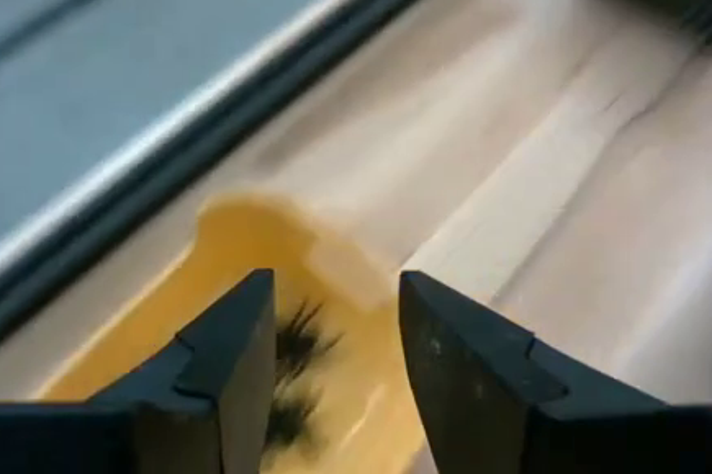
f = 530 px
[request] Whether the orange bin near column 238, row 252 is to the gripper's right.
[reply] No
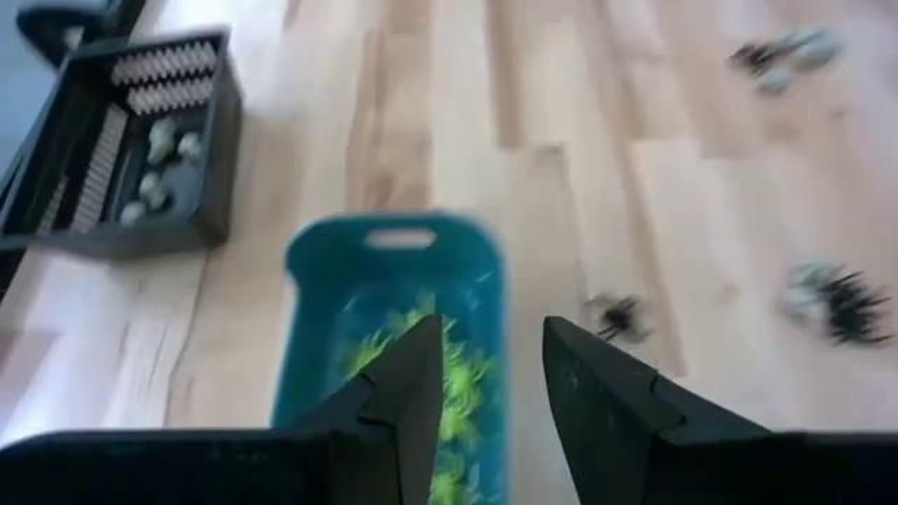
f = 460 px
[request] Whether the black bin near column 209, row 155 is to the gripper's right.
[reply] No
